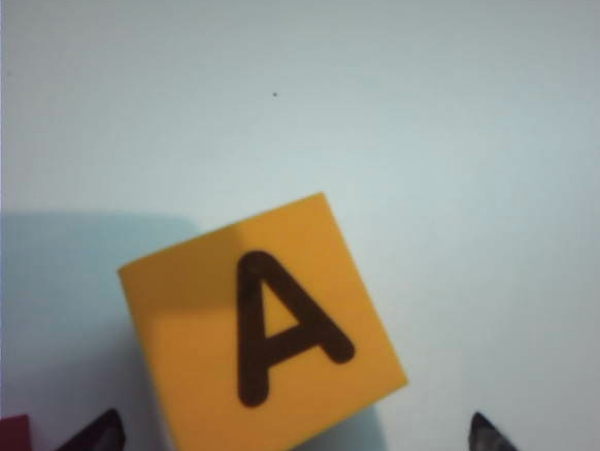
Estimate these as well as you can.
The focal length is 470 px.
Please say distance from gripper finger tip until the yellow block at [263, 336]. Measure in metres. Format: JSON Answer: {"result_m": 0.020}
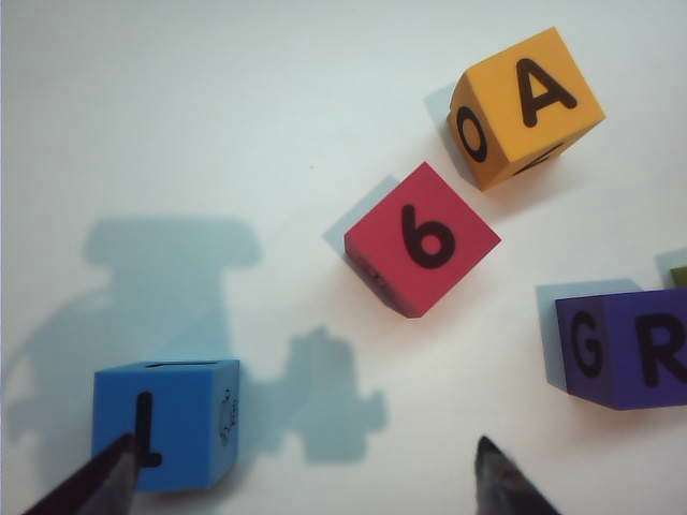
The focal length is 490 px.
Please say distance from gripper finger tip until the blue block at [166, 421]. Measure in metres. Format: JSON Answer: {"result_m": 0.134}
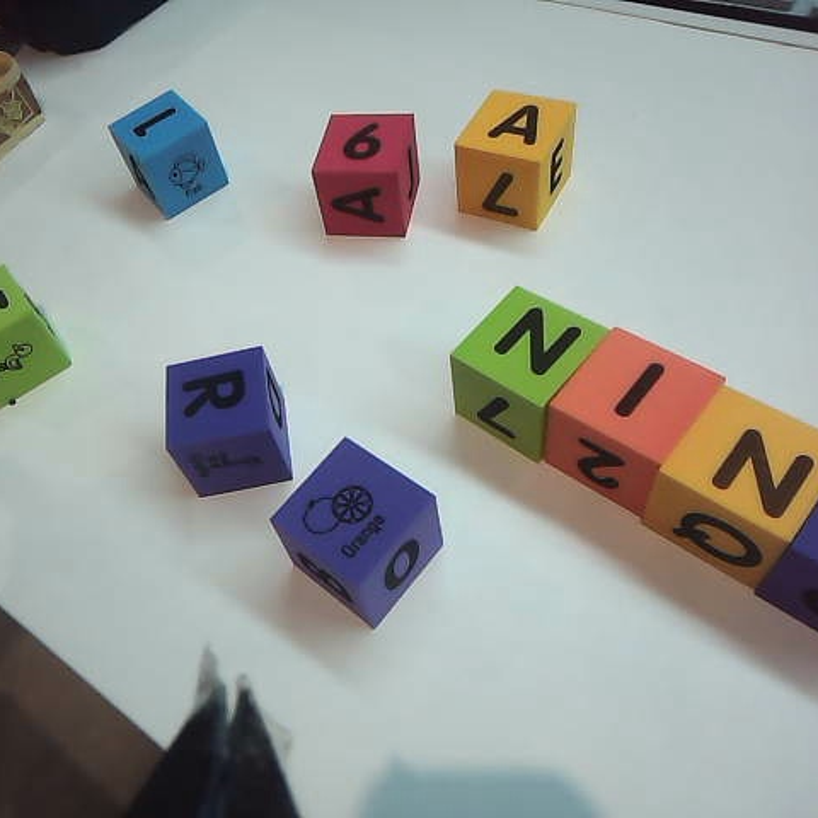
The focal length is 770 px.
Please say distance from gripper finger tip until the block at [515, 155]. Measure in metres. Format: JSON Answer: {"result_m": 0.394}
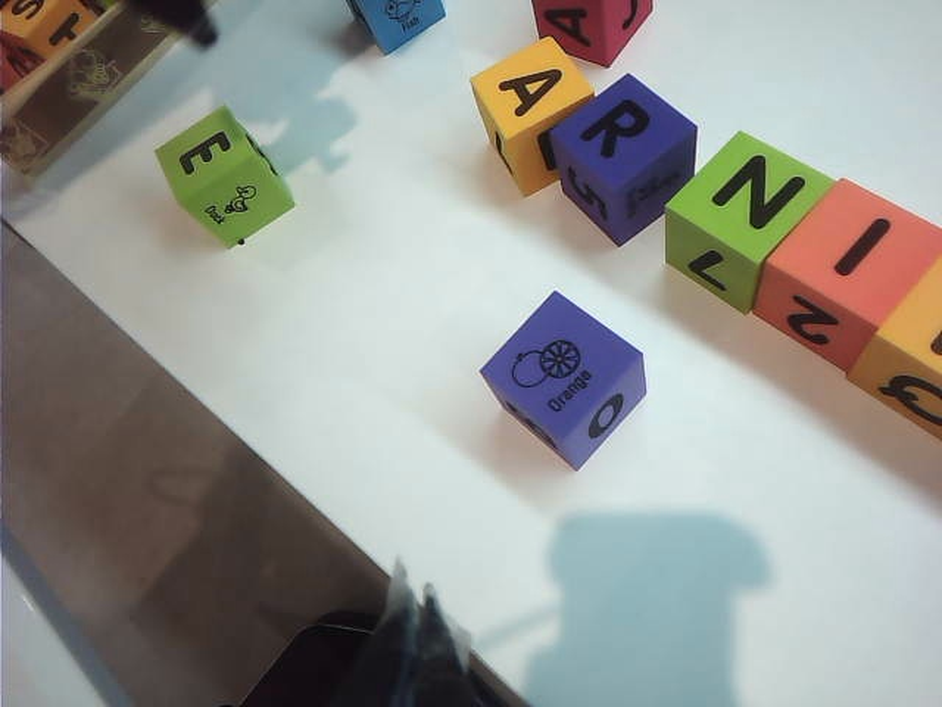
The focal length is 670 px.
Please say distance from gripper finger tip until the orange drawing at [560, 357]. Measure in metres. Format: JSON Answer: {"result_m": 0.206}
